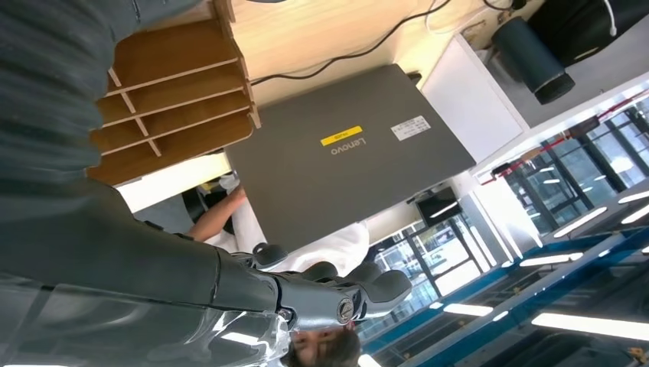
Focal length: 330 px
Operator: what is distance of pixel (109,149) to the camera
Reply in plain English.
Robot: I'd estimate 28.3 cm.
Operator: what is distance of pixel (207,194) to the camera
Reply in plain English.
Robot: I'd estimate 116.4 cm.
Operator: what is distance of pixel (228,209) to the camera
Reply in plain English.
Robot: I'd estimate 105.8 cm.
